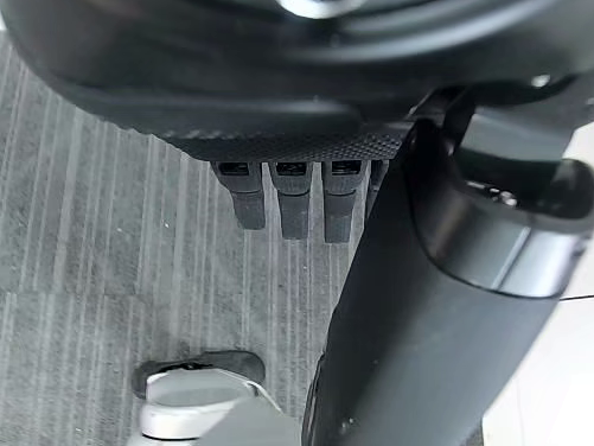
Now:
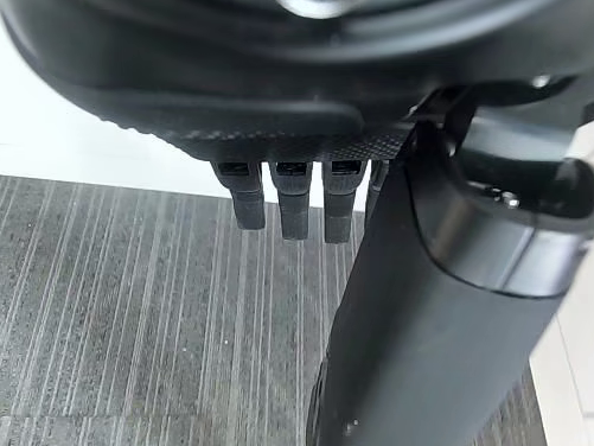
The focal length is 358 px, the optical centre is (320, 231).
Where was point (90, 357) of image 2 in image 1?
[9, 231]
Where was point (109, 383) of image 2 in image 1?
[34, 259]
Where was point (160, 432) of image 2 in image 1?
[96, 310]
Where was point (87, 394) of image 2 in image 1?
[8, 269]
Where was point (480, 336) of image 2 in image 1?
on the gripper
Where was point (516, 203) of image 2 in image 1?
on the gripper
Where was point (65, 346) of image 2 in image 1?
out of view
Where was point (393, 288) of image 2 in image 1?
on the gripper
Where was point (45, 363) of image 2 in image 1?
out of view
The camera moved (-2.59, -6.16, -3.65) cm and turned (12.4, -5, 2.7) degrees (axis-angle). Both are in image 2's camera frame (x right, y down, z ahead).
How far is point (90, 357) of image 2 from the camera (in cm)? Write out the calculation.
In image 1: (9, 231)
Lens distortion: small
With the camera's turn undone = (9, 231) rotated by (-12.4, 5, -2.7) degrees = (55, 321)
Parallax in y = 321 - 357 = -36 px
Pixels from centre = 321 - 231 = 90 px
Depth = (focal length · move down - pixels from centre · move ahead) / parallax = (358 · (-6.16) - 90 · (-3.65)) / (-36) = (-2205.28 - (-328.5)) / (-36) = -1876.78 / (-36) = 52.1 cm
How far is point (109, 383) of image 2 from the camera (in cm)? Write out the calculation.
In image 1: (34, 259)
Lens distortion: small
With the camera's turn undone = (34, 259) rotated by (-12.4, 5, -2.7) degrees = (74, 348)
Parallax in x = 74 - 109 = -35 px
Pixels from centre = 74 - 320 = -246 px
Depth = (focal length · move right - pixels from centre · move ahead) / parallax = (358 · (-2.59) - (-246) · (-3.65)) / (-35) = (-927.22 - 897.9) / (-35) = -1825.12 / (-35) = 52.1 cm
